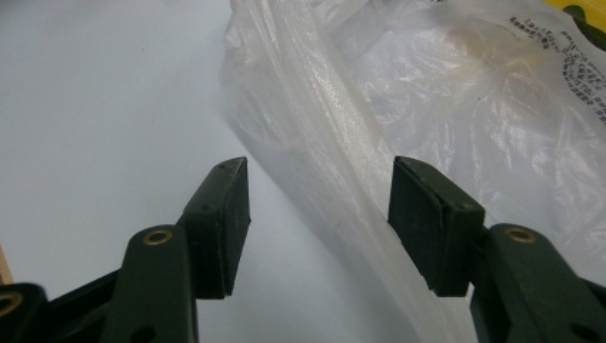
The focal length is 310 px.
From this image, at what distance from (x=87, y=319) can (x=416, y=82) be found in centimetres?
19.9

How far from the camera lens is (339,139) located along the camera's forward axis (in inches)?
7.34

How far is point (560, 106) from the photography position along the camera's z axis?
0.174 metres

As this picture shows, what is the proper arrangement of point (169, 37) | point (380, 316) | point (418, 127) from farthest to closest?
point (169, 37) → point (418, 127) → point (380, 316)

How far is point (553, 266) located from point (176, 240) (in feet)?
0.250

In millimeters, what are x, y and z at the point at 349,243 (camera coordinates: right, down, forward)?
(24, 38, 161)

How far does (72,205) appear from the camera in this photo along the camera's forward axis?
0.199m

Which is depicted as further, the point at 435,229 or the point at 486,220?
the point at 486,220

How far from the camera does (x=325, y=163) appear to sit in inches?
7.17

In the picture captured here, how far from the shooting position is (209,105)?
0.215 meters

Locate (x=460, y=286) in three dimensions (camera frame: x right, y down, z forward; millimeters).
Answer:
(40, 29, 78)

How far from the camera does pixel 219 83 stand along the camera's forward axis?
0.726 feet

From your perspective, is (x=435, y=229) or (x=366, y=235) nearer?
(x=435, y=229)

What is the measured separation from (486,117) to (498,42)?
0.059 m

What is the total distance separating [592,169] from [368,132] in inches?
4.51

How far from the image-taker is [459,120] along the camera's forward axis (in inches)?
7.14

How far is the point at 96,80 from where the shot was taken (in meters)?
0.242

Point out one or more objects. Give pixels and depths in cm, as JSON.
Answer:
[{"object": "bag", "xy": [336, 163], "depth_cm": 18.1}]
